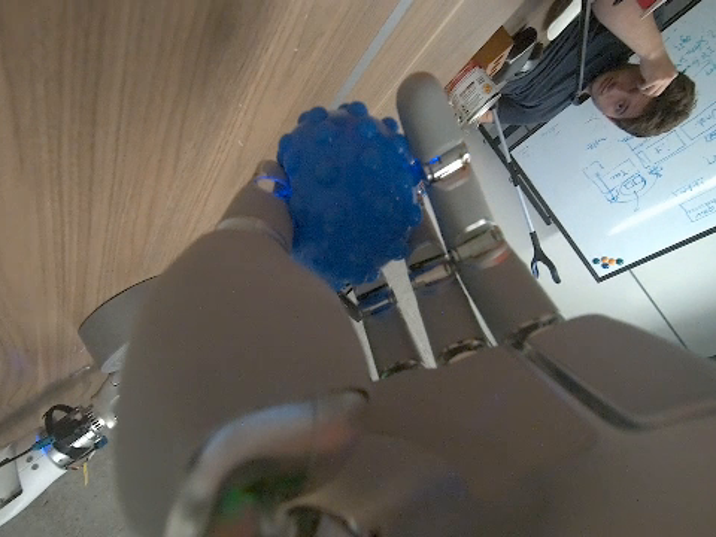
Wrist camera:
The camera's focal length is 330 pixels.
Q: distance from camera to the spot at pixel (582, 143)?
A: 68.2 inches.
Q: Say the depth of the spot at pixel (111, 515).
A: 29.2 inches.
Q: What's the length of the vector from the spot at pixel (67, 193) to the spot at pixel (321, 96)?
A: 8.4 inches.
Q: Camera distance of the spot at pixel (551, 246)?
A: 83.3 inches.
